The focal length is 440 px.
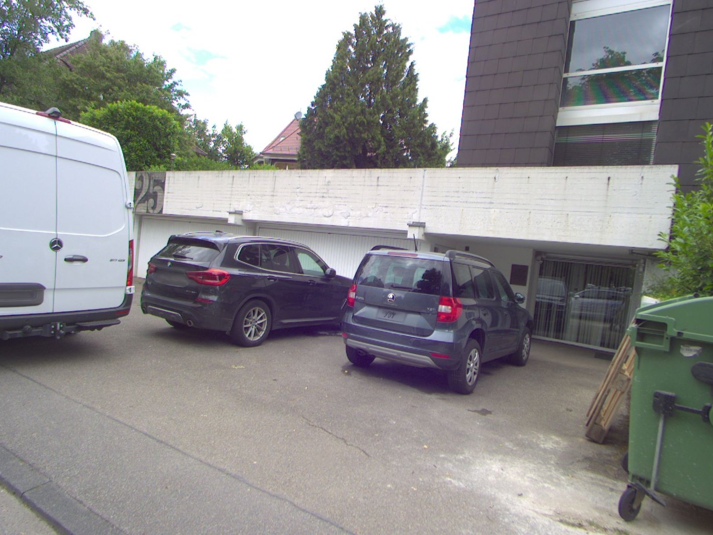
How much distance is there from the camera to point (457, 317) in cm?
508

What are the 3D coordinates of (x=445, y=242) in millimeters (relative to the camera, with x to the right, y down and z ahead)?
(2122, -565, 10523)

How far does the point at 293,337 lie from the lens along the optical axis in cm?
789

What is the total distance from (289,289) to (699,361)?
220 inches

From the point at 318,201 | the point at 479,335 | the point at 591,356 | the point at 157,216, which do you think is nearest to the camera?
the point at 479,335

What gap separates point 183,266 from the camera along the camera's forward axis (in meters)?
6.23

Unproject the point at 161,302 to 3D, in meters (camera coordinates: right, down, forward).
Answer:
(-2.83, 0.48, 6.36)

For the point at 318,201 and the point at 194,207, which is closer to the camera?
the point at 318,201

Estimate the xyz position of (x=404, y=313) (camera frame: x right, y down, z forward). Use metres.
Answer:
(0.57, 0.53, 5.24)

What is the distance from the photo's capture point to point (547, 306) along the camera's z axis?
10.8 m

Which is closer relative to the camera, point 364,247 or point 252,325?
point 252,325

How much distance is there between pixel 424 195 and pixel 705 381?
7202 millimetres

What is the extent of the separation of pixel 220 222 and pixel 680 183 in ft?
38.2

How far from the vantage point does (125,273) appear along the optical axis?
5407mm

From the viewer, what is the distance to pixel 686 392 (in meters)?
2.60

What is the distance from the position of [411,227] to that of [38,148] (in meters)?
6.43

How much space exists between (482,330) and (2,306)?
206 inches

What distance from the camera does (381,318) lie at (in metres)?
5.34

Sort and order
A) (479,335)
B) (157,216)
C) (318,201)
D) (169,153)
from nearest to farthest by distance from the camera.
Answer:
(479,335), (318,201), (157,216), (169,153)

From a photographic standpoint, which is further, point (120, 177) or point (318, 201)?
point (318, 201)

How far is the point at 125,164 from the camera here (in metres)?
5.39

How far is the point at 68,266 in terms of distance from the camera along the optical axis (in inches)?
189

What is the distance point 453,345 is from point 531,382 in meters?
2.09
